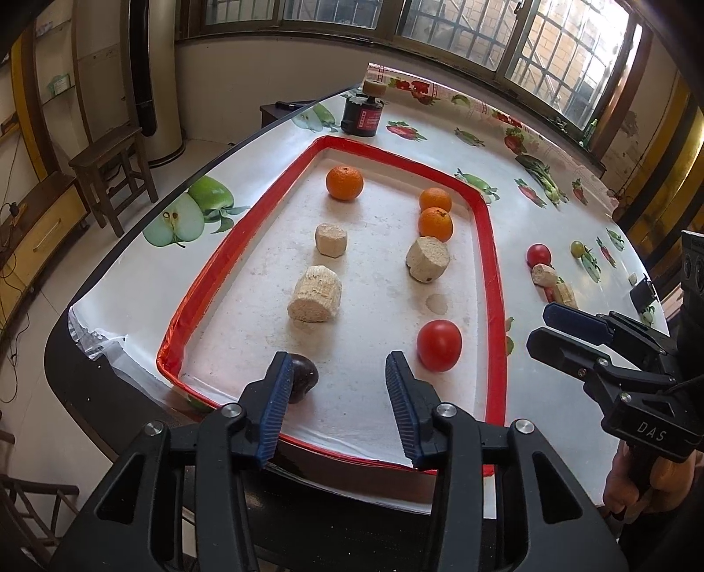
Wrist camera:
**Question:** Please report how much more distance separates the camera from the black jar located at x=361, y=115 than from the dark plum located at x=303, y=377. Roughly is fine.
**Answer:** Around 205 mm deeper.

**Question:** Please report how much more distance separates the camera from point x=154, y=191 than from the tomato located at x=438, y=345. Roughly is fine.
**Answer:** Around 1064 mm deeper.

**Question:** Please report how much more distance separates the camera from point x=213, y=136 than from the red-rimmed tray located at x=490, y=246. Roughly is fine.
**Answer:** Around 1410 mm deeper.

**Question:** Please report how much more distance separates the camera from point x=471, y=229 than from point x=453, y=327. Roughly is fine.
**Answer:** Around 111 mm deeper.

